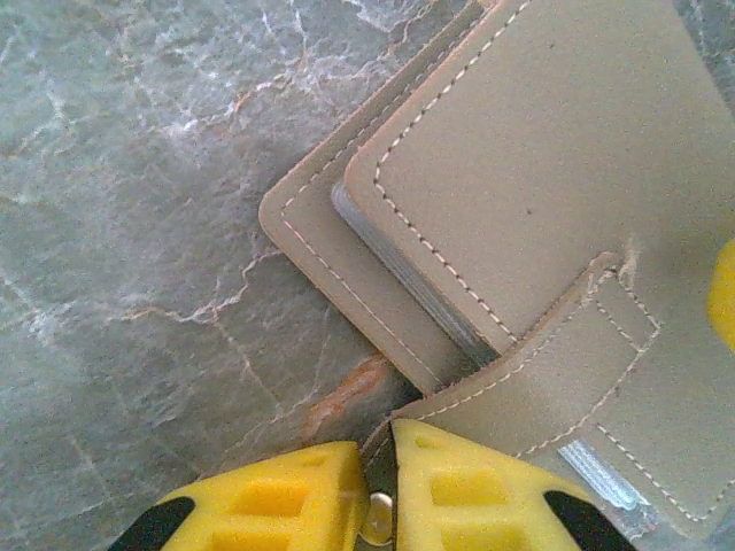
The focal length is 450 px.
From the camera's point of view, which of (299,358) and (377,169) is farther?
(299,358)

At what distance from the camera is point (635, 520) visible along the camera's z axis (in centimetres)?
11.7

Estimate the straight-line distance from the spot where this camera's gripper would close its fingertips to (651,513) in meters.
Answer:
0.08

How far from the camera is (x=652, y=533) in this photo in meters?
0.12

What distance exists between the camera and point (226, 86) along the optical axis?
0.251 feet

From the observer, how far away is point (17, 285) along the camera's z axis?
7.3 centimetres

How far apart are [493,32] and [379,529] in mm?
92

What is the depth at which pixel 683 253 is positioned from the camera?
8.4 cm

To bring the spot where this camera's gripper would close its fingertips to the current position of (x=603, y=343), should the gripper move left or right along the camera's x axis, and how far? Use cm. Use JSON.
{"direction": "right", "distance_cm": 4.2}

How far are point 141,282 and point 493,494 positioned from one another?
0.07 metres

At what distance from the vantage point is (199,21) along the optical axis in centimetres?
7.4

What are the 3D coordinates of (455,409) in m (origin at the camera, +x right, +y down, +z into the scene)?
(0.017, 0.024, 0.081)

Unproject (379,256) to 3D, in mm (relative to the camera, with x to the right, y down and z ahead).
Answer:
(3, -4, 82)

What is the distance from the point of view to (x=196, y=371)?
8.2 cm

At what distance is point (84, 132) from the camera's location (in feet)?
0.24

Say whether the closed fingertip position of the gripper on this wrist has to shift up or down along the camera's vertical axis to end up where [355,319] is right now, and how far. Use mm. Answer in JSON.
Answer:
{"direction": "up", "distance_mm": 27}

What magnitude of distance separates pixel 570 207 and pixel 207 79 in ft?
0.21

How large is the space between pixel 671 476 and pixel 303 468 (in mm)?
73

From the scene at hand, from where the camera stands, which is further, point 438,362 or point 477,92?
point 438,362

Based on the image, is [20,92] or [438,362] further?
[438,362]

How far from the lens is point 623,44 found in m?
0.07

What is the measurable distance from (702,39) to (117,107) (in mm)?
121

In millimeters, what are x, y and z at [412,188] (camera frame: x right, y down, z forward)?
(7, -13, 66)

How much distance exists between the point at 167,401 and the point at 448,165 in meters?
0.06

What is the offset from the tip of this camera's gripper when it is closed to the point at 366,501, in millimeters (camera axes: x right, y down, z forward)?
(0, 10, -5)
